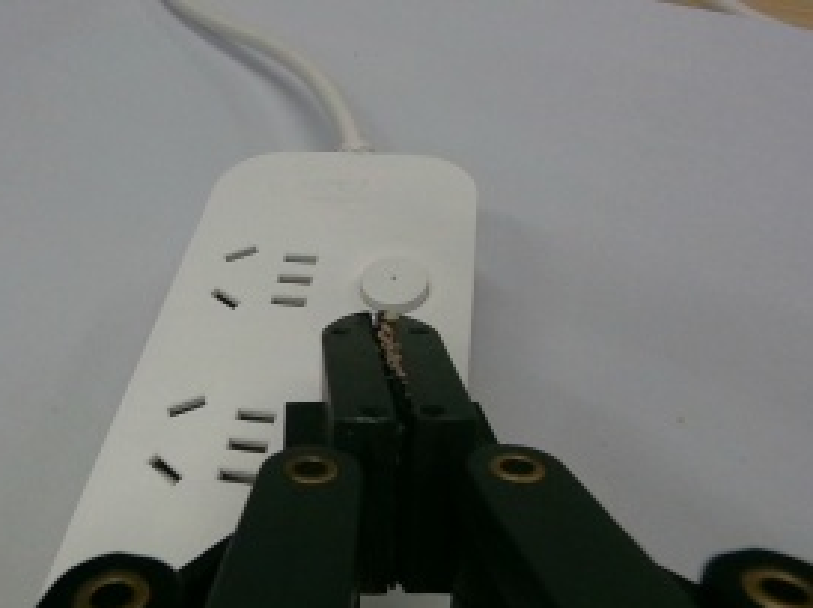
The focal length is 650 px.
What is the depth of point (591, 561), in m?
0.06
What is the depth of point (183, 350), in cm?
13.7
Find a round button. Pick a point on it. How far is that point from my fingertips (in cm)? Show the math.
Where the fingertips would meet: at (368, 395), depth ≈ 11.2 cm
Round button: at (394, 275), depth ≈ 14.1 cm
Forward = object depth − fingertip depth = 14.1 − 11.2 = 2.9 cm
Right of the fingertips ≈ 0.8 cm
Down from the fingertips ≈ -2.4 cm
Distance = √(forward² + right² + down²) = √(2.9² + 0.8² + (-2.4)²) = 3.8 cm
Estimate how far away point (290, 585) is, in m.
0.06
